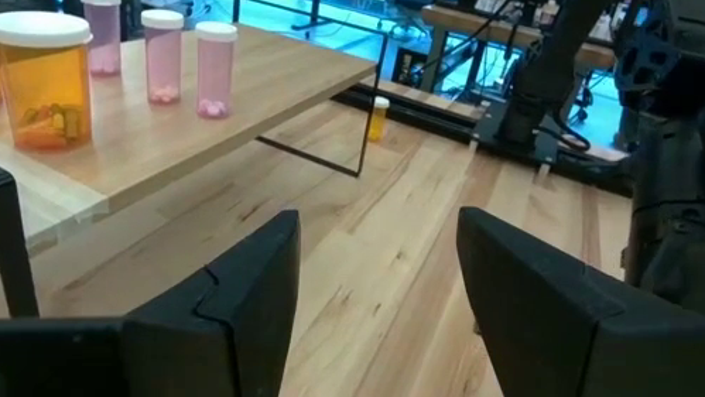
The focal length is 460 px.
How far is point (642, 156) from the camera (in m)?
0.249
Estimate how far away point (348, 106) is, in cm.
78.4
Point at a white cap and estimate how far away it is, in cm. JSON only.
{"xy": [31, 30], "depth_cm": 22.1}
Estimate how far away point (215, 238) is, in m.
0.430
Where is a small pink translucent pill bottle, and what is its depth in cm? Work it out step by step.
Location: (216, 34)
Endpoints: (216, 23), (216, 117)
Size in pixels = 117 - 23 = 94 px
Real size ≈ 6.4 cm
Distance = focal length × real size / size in pixels = 460 × 6.4 / 94 = 31.3 cm
